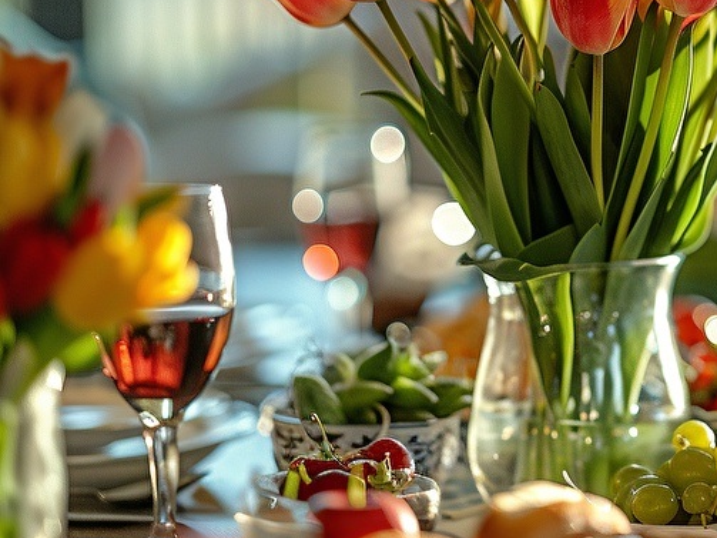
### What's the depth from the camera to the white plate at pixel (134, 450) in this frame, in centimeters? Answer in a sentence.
Measured from the camera, the white plate at pixel (134, 450) is 136.8 centimeters away.

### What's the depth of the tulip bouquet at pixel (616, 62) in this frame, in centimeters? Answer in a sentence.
Measured from the camera, the tulip bouquet at pixel (616, 62) is 128.1 centimeters away.

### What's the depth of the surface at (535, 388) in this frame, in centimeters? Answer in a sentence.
Measured from the camera, the surface at (535, 388) is 125.9 centimeters away.

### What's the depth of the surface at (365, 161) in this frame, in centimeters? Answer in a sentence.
Measured from the camera, the surface at (365, 161) is 189.2 centimeters away.

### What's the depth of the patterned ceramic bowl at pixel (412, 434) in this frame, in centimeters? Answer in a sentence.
Measured from the camera, the patterned ceramic bowl at pixel (412, 434) is 130.4 centimeters away.

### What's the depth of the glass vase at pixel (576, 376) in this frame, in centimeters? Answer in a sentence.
Measured from the camera, the glass vase at pixel (576, 376) is 124.7 centimeters away.

